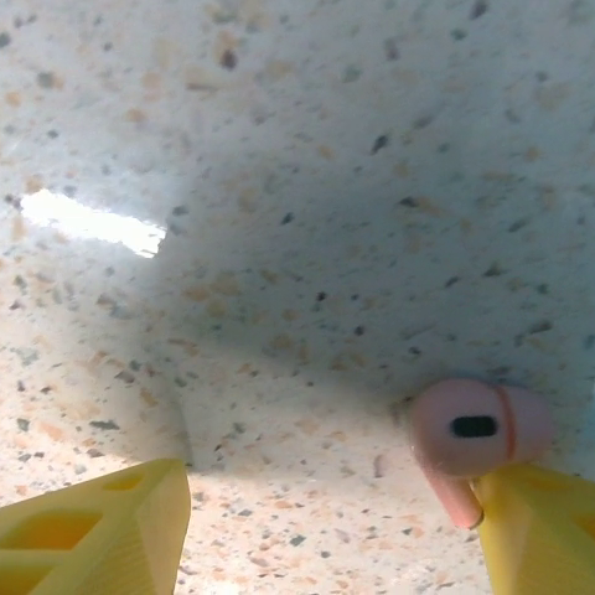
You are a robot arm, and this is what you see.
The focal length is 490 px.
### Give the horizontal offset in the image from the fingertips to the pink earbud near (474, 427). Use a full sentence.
The lateral offset of the pink earbud near (474, 427) from the gripper fingertips is 2.2 cm to the right.

